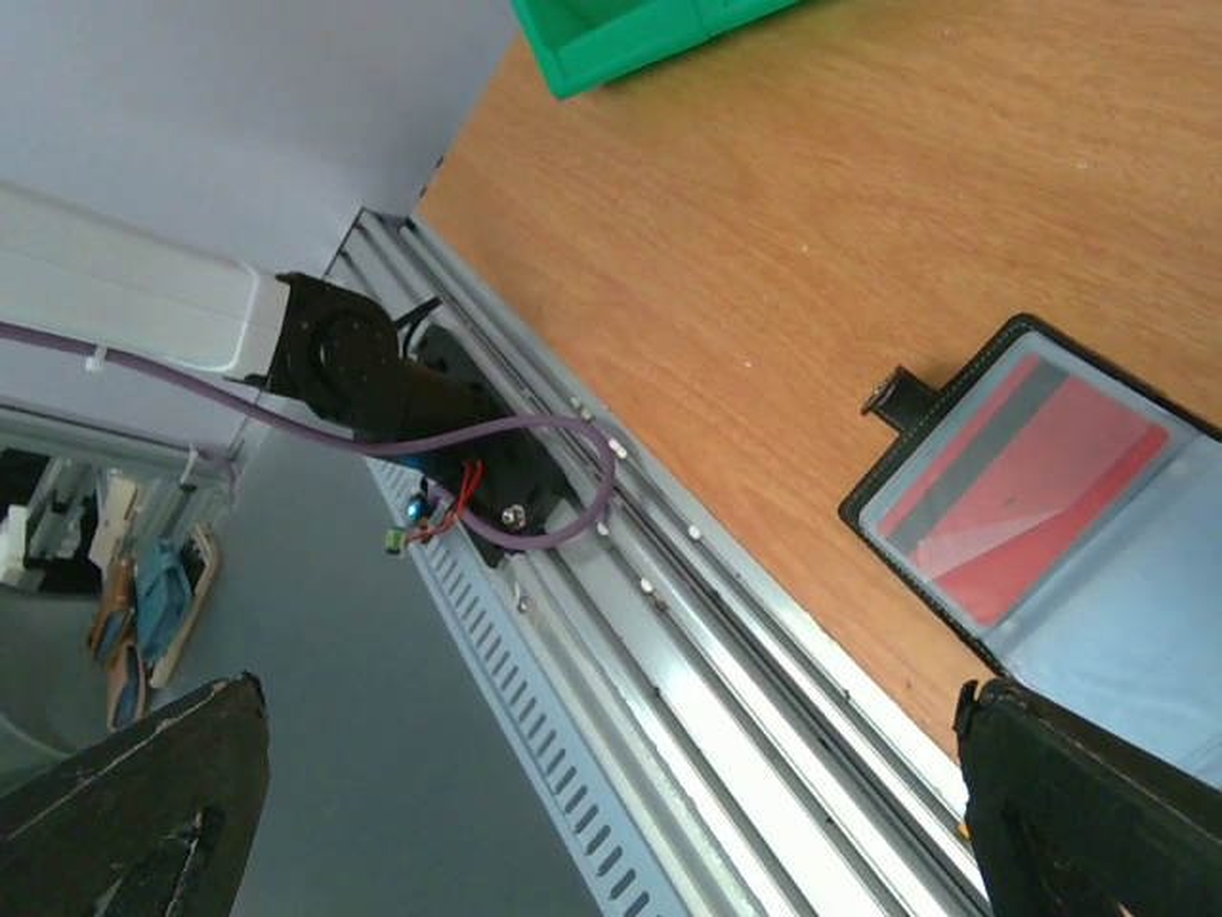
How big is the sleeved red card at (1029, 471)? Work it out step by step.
Actual span: about 8.6 cm
Endpoints: (927, 580), (1104, 393)
Apparent span = sqrt((1104 - 927)^2 + (580 - 393)^2) = 257 px
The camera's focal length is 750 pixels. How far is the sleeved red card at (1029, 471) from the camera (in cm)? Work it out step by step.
Distance = focal length * actual span / apparent span = 750 * 8.6 / 257 = 25.1 cm
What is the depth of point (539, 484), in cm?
42.5
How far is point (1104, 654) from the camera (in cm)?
23.1
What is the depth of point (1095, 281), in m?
0.27
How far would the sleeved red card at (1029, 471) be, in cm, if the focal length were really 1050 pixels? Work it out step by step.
Distance = focal length * actual span / apparent span = 1050 * 8.6 / 257 = 35.1 cm
